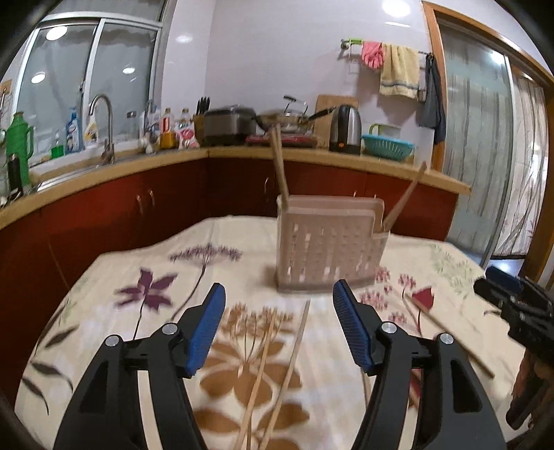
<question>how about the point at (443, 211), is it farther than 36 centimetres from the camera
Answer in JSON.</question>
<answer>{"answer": true}</answer>
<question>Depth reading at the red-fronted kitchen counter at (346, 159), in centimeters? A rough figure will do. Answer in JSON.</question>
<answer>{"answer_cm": 69}</answer>
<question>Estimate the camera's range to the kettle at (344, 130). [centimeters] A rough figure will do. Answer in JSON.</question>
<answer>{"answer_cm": 79}</answer>
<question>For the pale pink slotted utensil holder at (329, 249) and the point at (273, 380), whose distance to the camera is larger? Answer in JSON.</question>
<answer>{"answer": "pale pink slotted utensil holder at (329, 249)"}</answer>
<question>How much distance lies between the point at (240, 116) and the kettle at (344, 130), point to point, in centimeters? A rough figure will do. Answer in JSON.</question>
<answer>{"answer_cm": 55}</answer>
